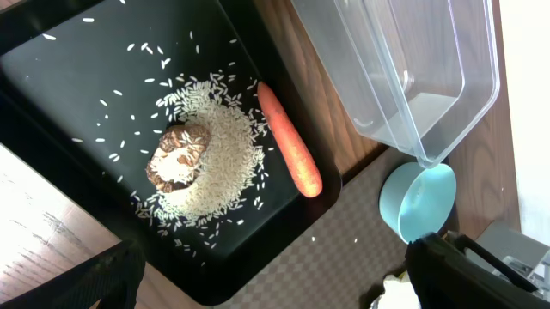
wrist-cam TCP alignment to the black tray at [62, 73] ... Left: 0.153 meters; up: 0.038 meters.
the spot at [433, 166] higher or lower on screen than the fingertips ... Higher.
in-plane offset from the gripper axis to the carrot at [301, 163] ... Right: 0.025 meters; down: 0.063 meters.
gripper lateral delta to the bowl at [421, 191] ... Right: 0.225 meters.
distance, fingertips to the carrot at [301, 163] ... 0.196 meters.
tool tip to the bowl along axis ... 0.293 meters.
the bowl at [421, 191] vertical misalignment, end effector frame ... Down: 0.170 meters.
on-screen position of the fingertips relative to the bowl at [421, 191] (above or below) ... Below.
